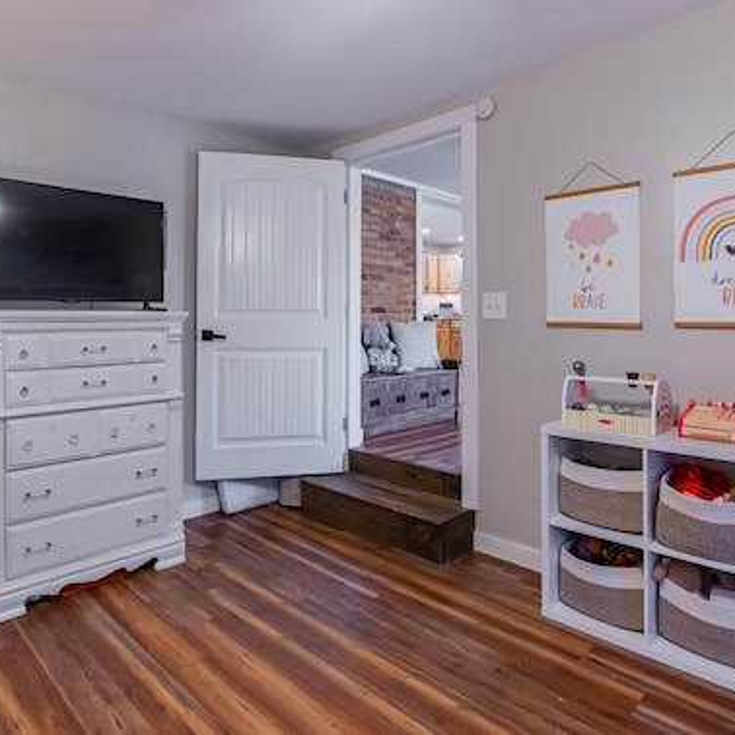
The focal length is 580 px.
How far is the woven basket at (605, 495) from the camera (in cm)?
210.5
